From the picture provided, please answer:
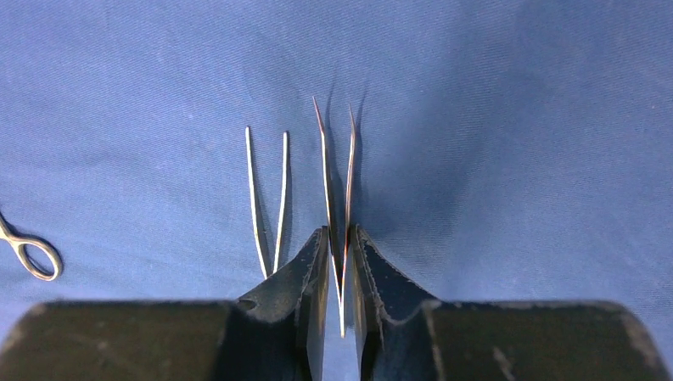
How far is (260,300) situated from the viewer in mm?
77

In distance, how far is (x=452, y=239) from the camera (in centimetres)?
14.3

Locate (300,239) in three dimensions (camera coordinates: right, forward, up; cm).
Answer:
(-1.6, 15.9, -2.1)

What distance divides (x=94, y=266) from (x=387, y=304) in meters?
0.190

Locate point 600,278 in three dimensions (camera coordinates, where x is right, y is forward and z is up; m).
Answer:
(0.102, 0.138, -0.034)

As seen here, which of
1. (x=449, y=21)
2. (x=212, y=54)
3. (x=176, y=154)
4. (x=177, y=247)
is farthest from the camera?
(x=177, y=247)

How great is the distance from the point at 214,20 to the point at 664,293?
0.189 metres

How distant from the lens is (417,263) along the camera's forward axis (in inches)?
6.00

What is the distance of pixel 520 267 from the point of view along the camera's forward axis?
14.3 centimetres

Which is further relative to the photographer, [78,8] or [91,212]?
[91,212]

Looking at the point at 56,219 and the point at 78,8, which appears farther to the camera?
the point at 56,219

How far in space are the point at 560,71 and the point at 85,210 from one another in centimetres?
20.6

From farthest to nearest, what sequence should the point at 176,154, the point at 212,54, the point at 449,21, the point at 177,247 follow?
the point at 177,247
the point at 176,154
the point at 212,54
the point at 449,21

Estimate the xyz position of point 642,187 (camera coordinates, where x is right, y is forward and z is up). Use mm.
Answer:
(100, 117, 1)

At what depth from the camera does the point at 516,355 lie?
30 mm

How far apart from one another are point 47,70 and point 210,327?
16.0cm

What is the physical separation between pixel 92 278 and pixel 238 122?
0.142 m

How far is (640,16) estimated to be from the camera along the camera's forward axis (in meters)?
0.096

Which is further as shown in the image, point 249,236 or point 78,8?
point 249,236

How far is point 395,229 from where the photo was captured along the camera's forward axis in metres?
0.146

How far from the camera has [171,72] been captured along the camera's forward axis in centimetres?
13.2

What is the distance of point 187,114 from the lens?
0.140 meters

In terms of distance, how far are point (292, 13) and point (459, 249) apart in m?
0.105
